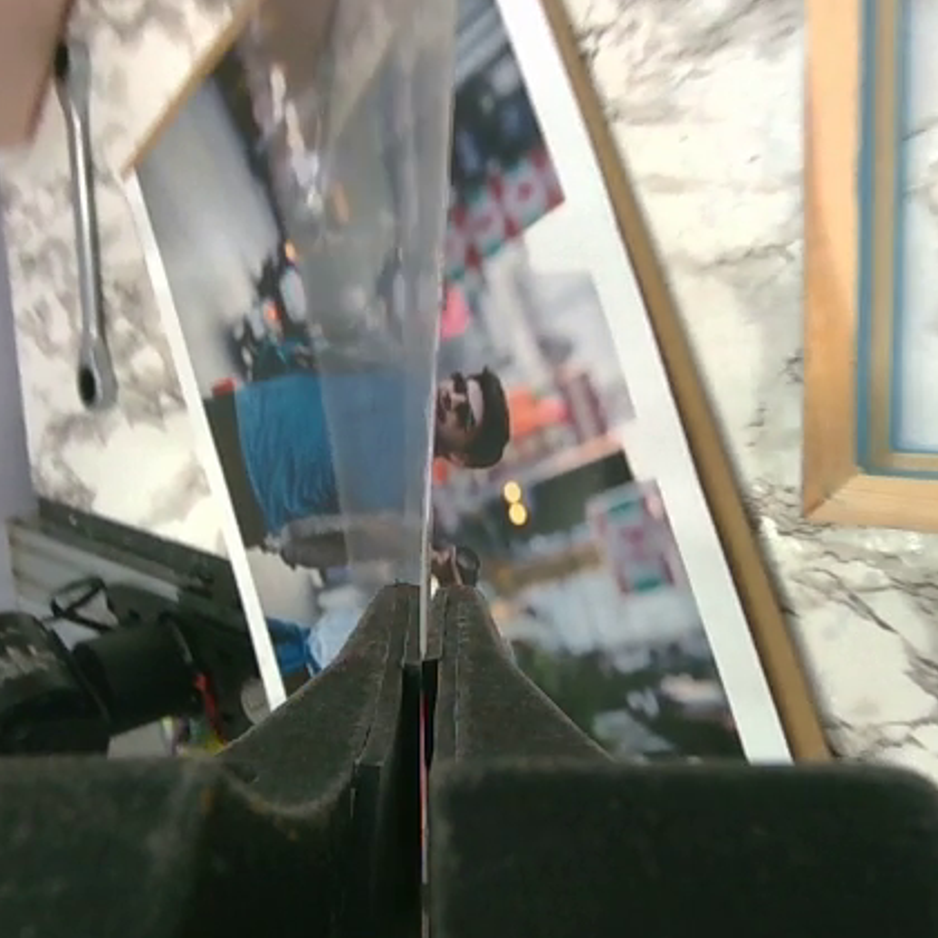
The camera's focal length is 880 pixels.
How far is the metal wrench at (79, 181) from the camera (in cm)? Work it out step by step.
Real size ≈ 22.1 cm
Endpoints: (68, 43), (99, 406)
Apparent size = √((99 − 68)² + (406 − 43)²) = 364 px
Distance = focal length × real size ÷ apparent size = 880 × 22.1 ÷ 364 = 53.4 cm
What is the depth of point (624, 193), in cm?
29.3
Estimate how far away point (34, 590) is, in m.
0.736
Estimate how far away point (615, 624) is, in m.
0.321
